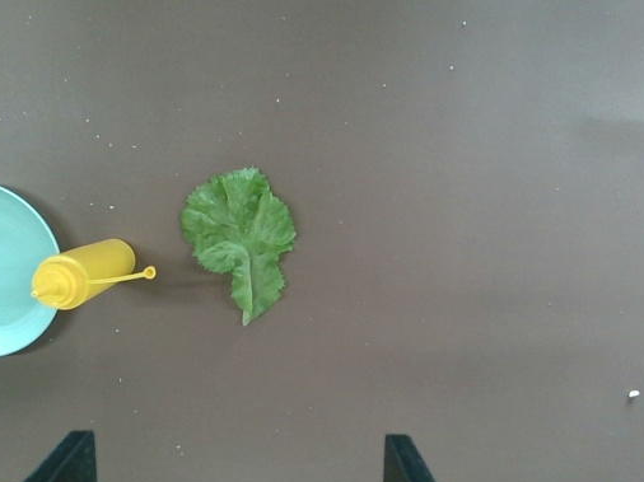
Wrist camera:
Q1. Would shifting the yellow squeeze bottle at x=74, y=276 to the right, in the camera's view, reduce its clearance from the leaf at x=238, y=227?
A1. Yes

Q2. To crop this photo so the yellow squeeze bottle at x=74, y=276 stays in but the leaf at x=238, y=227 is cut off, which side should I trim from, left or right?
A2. Right

